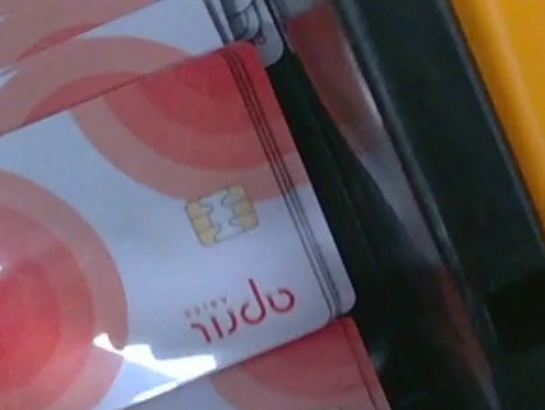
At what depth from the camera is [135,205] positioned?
0.424 feet

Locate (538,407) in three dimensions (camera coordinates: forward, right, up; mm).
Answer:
(65, 24, -18)

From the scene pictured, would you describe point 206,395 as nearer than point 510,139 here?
No

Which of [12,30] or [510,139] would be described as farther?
[12,30]

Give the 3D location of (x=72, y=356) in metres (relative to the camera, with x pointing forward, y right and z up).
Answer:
(0.133, -0.036, -0.027)

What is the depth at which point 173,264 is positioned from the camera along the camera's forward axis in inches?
5.13

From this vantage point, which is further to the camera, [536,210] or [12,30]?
[12,30]

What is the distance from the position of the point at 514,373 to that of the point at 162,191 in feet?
0.257

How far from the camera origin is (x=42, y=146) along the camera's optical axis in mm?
129

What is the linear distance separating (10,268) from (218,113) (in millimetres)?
45

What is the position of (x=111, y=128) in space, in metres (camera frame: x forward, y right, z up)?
(0.129, -0.027, 0.013)

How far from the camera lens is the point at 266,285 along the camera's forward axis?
0.130 meters

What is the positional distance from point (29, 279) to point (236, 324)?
0.122 feet

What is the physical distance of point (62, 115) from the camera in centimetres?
12.9

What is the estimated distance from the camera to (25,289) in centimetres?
13.2

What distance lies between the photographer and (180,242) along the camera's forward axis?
0.130m

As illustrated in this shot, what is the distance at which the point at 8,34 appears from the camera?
130 millimetres

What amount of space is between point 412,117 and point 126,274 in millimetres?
79

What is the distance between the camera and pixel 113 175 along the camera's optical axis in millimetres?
129

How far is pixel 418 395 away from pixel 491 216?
66 mm
